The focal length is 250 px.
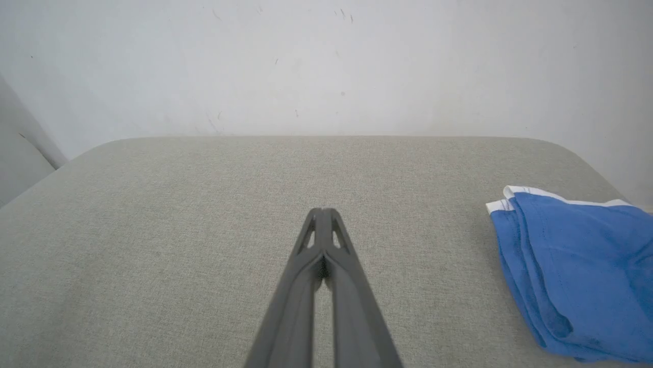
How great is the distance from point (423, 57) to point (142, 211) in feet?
1.938

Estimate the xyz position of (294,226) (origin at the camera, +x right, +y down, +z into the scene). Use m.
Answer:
(-0.038, 0.052, 0.308)

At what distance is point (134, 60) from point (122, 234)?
1.854 feet

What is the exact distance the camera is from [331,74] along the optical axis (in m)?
0.589

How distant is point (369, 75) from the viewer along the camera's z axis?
0.576 meters

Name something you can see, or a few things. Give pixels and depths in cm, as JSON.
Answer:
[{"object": "garment", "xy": [576, 266], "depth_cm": 20.5}]

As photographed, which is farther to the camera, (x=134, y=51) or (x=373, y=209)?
(x=134, y=51)

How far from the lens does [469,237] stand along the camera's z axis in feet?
0.917

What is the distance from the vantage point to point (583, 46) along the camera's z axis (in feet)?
1.520

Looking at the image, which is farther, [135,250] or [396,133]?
[396,133]

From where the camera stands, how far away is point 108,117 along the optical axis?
0.793 m

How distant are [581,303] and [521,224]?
2.95 inches

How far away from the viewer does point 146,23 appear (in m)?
0.585

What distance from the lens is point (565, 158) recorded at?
422 mm

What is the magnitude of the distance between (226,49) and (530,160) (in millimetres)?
668

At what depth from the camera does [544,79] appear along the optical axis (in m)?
0.515

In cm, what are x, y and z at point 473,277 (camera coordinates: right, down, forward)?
(14.6, 9.3, 24.4)

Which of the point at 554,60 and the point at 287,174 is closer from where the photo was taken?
the point at 287,174
